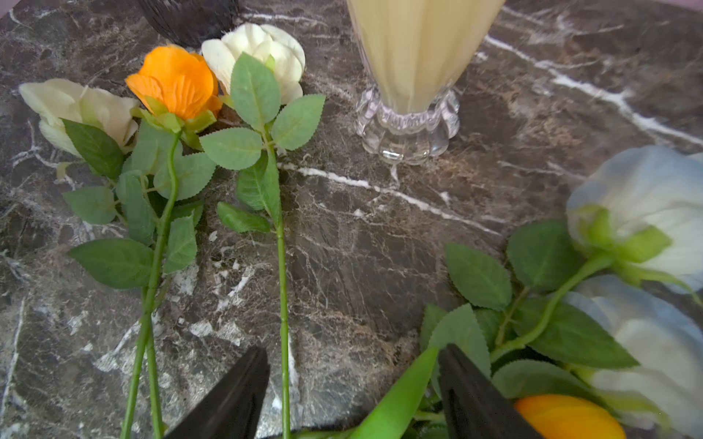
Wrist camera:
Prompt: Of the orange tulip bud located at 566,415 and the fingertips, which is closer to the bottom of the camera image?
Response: The orange tulip bud located at 566,415.

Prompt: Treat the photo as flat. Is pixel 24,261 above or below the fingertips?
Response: Above.

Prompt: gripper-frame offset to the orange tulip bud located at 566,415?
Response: 106 mm right, 46 mm down, 6 mm forward.

